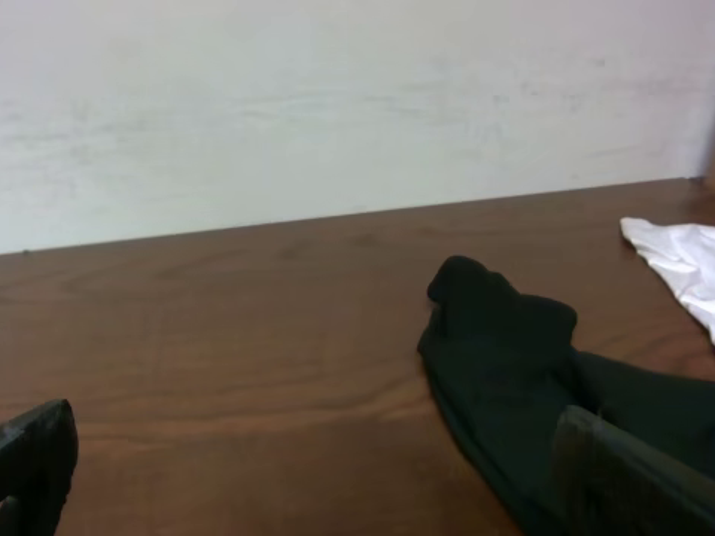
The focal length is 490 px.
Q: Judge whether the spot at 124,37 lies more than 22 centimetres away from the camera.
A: yes
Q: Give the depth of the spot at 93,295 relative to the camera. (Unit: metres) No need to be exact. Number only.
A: 0.48
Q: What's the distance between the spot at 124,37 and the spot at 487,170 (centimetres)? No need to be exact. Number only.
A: 45
